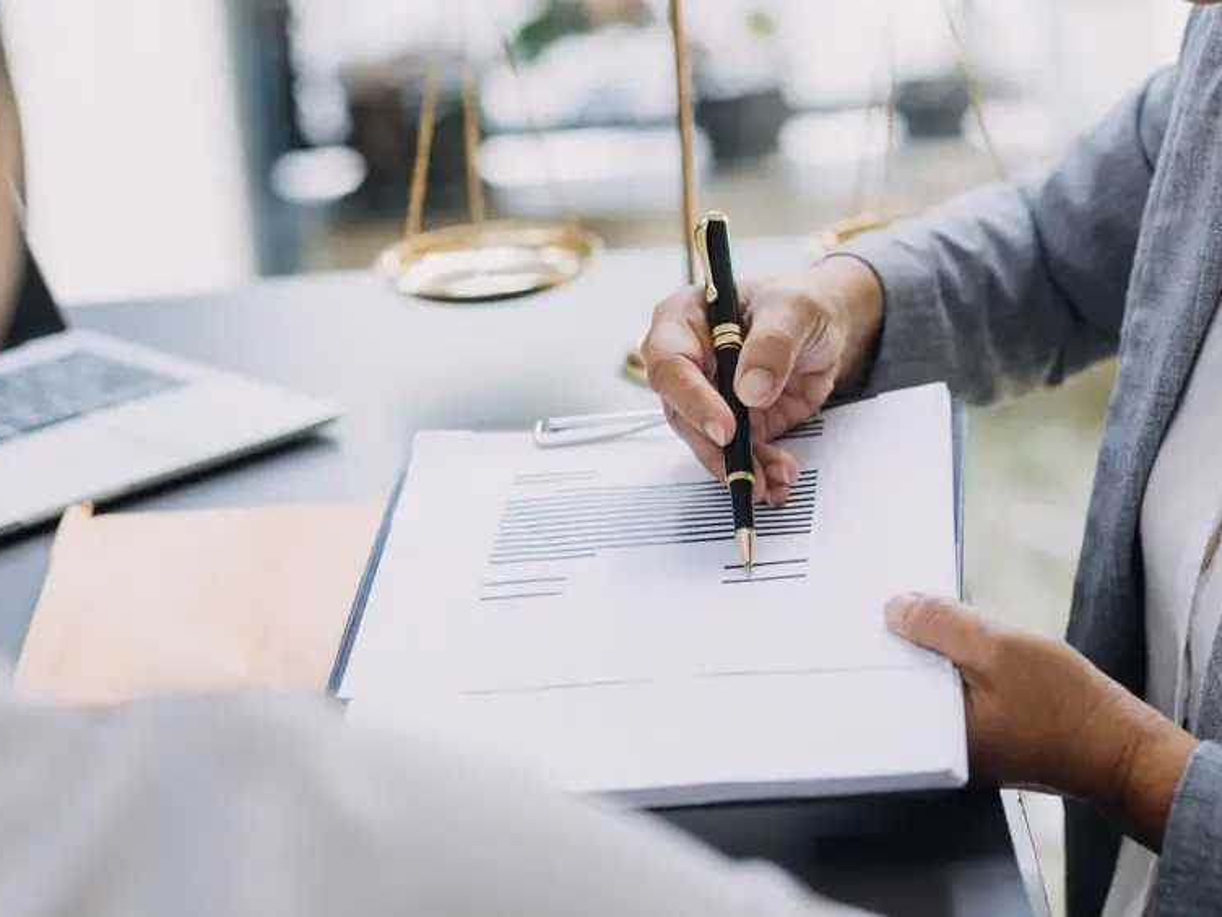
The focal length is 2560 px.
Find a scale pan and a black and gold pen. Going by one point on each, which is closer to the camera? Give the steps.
Scale pan: pixel (488, 260), depth ≈ 128.8 cm
Black and gold pen: pixel (728, 368), depth ≈ 100.6 cm
Compare the depths: 100.6 < 128.8
Closer to the camera: black and gold pen
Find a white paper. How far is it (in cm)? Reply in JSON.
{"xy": [671, 610], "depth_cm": 88.8}
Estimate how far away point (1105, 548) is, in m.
0.993
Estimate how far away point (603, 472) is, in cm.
99.5
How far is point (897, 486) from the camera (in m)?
0.949
